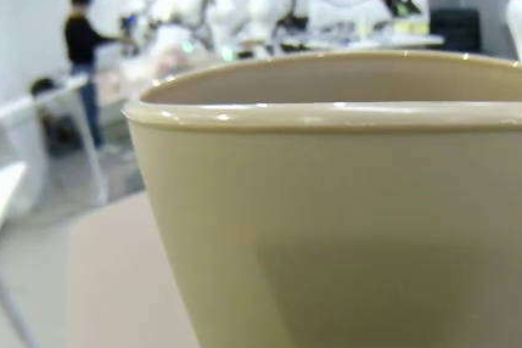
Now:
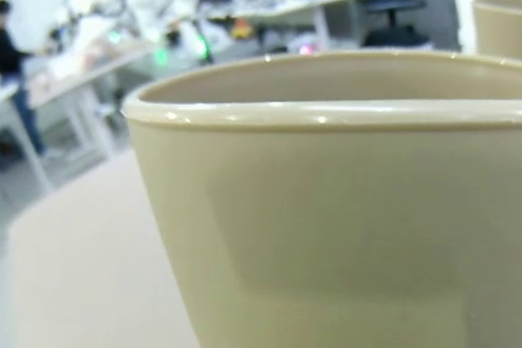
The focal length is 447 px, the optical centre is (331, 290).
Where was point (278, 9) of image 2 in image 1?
[351, 45]
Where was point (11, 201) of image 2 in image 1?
[63, 189]
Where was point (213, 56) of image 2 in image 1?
hidden
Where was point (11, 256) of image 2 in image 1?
[70, 254]
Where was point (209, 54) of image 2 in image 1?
hidden
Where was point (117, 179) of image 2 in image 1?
hidden
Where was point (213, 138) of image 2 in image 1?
on the gripper
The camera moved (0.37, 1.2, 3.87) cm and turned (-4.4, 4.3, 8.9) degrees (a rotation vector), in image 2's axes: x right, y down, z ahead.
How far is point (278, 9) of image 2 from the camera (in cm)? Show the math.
Same point in image 1: (351, 45)
Lens distortion: too large to triangulate
Depth ≈ 170.0 cm
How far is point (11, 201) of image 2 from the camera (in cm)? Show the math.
Same point in image 1: (63, 189)
Lens distortion: too large to triangulate
Depth ≈ 285.2 cm
